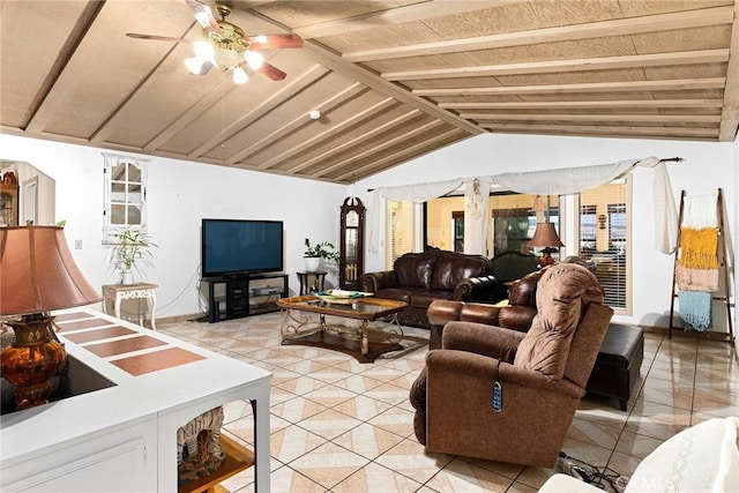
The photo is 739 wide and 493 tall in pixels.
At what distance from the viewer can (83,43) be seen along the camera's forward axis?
313 cm

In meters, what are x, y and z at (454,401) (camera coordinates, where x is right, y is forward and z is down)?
(0.44, 2.08, 0.79)

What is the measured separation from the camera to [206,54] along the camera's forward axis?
2768mm

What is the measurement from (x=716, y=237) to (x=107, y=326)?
5.91 metres

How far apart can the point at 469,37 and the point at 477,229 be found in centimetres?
375

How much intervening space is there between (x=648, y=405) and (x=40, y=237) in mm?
3662

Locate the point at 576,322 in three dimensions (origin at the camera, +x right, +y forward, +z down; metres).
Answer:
(1.00, 1.95, 0.37)

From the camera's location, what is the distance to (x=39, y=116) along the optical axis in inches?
163

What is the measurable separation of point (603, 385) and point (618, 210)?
348 centimetres

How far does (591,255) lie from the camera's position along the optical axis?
5684 mm

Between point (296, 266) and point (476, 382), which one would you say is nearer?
point (476, 382)

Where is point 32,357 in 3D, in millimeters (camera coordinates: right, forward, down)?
(-917, 1104, 302)

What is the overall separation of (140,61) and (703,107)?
17.0 feet

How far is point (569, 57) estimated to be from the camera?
3119mm

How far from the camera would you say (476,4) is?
2529mm

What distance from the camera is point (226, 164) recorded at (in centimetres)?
626

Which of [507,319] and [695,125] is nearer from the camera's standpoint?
[507,319]

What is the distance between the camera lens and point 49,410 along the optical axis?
1045mm

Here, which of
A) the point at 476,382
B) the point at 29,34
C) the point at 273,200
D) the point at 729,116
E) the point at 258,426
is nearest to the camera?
the point at 258,426

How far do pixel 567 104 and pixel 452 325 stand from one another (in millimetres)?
2938

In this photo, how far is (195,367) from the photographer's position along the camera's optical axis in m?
1.39

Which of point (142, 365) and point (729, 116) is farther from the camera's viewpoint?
point (729, 116)

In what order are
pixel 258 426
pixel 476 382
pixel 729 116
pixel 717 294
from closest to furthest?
pixel 258 426
pixel 476 382
pixel 729 116
pixel 717 294
